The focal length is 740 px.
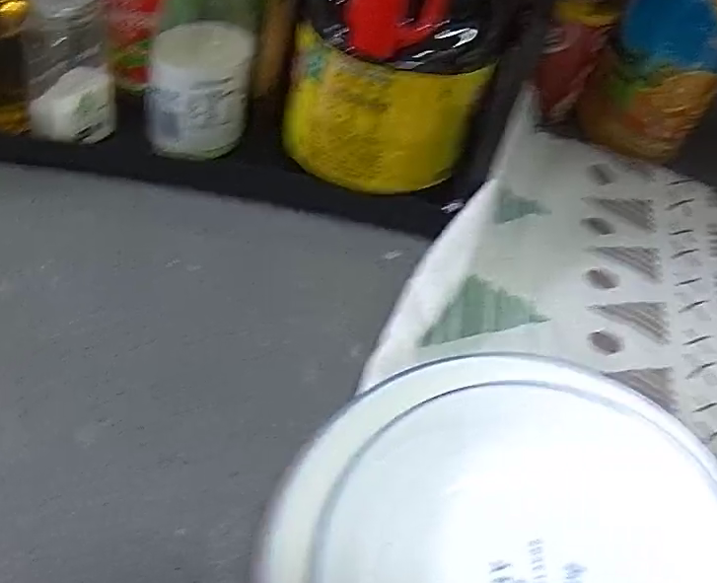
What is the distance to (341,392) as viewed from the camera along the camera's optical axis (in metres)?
0.333

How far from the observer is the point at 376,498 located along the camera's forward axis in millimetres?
256

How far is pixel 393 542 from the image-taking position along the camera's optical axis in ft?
0.831

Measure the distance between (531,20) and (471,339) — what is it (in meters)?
0.155

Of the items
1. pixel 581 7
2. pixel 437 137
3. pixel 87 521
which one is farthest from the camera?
pixel 581 7

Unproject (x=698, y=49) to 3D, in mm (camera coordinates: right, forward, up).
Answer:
(204, 406, 159)

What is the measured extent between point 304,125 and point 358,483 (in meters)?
0.197

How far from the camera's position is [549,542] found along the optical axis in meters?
0.275

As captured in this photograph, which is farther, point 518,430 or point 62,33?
point 62,33

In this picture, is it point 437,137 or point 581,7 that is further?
point 581,7

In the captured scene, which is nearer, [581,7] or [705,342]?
[705,342]

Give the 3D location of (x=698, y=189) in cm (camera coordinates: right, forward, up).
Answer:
(23.3, 47.3, 7.9)

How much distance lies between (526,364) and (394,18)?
0.162 meters

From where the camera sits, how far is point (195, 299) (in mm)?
353

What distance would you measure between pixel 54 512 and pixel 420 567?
15.1 cm

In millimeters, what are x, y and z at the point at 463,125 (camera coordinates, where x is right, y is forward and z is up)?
(50, 361, 84)

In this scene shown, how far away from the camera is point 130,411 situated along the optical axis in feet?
1.015

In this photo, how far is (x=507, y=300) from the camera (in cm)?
37.7

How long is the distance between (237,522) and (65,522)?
72mm

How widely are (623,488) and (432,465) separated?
86 millimetres

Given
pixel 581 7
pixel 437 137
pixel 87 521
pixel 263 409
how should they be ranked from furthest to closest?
pixel 581 7
pixel 437 137
pixel 263 409
pixel 87 521

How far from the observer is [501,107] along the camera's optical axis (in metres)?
0.333

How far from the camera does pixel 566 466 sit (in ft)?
0.954
